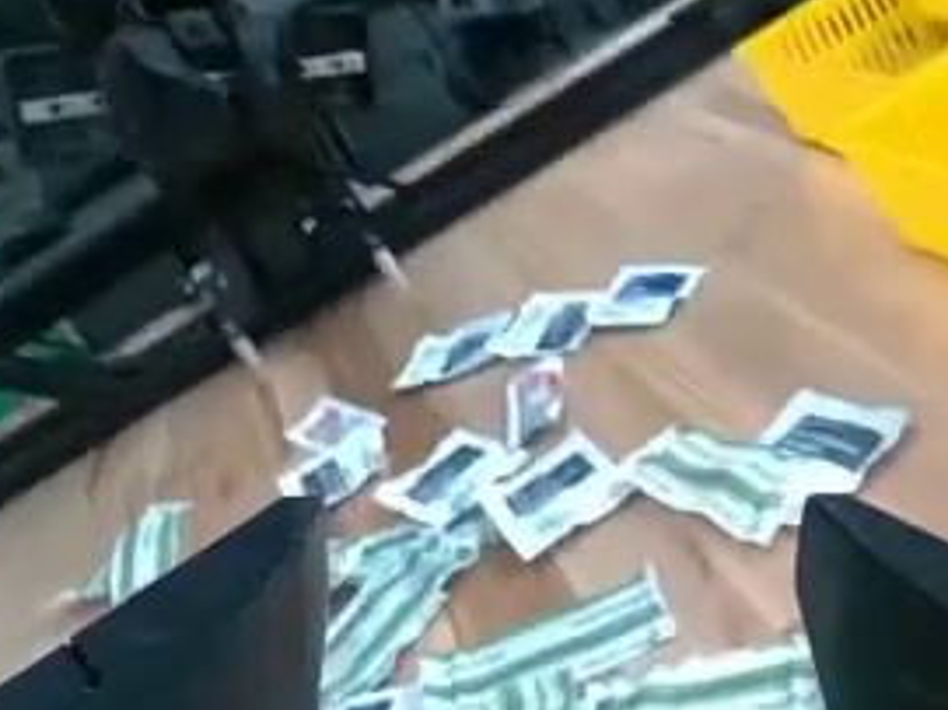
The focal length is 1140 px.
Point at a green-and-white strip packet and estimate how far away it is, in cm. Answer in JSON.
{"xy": [718, 708], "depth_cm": 31.8}
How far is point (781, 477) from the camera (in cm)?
38.3
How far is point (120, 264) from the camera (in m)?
1.048
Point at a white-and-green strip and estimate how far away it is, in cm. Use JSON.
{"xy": [152, 536], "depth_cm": 58.9}
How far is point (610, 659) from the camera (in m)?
0.354
